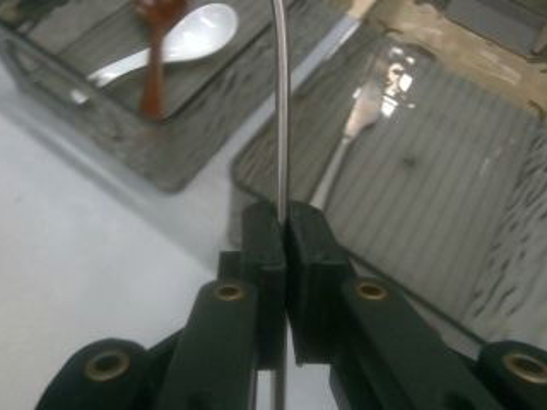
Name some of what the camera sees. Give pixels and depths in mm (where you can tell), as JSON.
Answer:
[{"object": "thin silver metal utensil handle", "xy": [282, 105]}, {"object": "metal fork", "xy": [359, 120], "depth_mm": 290}]

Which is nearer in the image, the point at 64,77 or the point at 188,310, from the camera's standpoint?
the point at 64,77

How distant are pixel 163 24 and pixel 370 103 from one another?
0.171 metres

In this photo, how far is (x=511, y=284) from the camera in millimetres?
211

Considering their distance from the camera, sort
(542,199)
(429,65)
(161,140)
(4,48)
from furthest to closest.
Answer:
1. (429,65)
2. (542,199)
3. (4,48)
4. (161,140)

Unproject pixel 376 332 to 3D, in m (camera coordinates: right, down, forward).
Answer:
(0.016, 0.020, 0.060)

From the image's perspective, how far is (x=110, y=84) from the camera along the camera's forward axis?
0.823ft

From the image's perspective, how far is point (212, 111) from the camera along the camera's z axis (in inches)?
8.22

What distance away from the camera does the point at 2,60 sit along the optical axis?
225 mm

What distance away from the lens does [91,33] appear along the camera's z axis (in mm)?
284

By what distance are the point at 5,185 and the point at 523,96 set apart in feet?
1.307

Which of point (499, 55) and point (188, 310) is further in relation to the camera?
point (499, 55)

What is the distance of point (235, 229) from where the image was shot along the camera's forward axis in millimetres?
233

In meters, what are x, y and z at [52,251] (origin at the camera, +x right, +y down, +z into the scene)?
(-0.131, 0.028, 0.210)

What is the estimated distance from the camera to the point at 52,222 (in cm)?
21.8

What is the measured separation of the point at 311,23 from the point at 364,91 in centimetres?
6.8

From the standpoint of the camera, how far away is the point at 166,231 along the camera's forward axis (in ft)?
0.746

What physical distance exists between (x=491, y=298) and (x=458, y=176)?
9.8 cm
